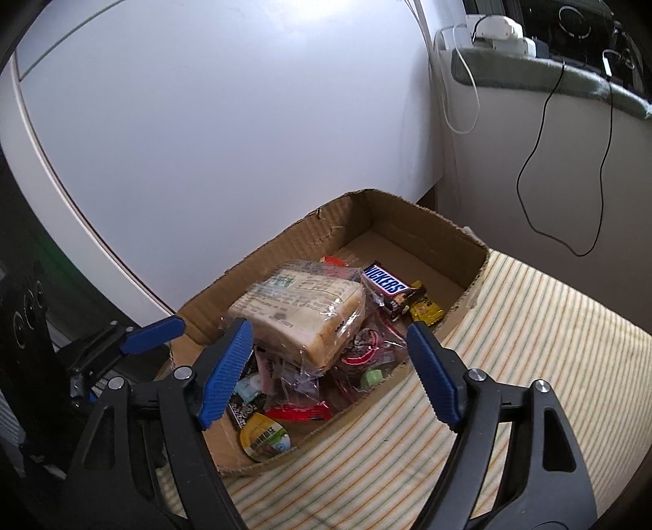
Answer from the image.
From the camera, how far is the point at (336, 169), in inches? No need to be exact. 14 in
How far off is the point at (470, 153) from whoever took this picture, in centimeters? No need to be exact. 44 cm
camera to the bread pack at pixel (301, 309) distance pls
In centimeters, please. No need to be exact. 17 cm
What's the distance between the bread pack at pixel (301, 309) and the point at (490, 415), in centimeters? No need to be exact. 14 cm
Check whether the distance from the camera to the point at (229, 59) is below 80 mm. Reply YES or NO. NO
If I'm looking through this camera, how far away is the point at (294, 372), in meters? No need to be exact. 0.17 m
